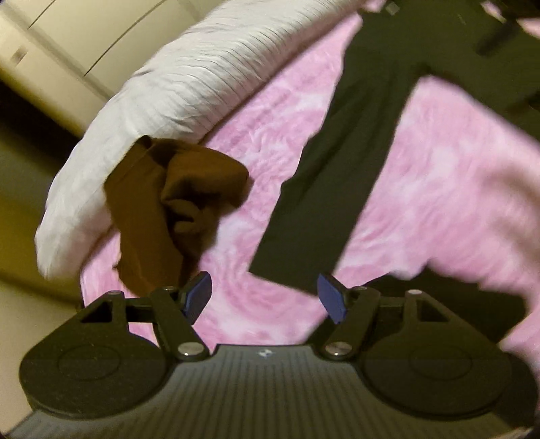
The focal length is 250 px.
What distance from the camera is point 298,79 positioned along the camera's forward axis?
0.44m

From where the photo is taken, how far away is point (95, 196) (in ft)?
1.37

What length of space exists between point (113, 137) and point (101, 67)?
1190mm

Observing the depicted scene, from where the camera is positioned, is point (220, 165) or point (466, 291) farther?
point (220, 165)

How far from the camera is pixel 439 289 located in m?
0.21

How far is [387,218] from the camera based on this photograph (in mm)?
281

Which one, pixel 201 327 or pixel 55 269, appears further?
pixel 55 269

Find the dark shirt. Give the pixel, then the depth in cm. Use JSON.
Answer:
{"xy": [338, 182], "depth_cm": 31.8}

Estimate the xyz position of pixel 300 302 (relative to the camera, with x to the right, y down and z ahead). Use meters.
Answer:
(0.038, 0.095, 0.279)

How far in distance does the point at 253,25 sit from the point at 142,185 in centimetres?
42.2

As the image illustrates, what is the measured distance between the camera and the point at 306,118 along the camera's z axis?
0.39 metres

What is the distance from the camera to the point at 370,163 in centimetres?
30.8

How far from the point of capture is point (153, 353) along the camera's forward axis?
53 mm

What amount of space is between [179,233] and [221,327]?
139 millimetres

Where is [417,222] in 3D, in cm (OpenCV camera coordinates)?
(17.8, 0.2, 26.2)

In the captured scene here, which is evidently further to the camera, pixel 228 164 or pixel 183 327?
pixel 228 164

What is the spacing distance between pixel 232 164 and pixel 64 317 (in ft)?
4.33

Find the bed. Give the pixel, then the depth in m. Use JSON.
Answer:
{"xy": [439, 203], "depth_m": 0.255}

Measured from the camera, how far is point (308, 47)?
465 millimetres
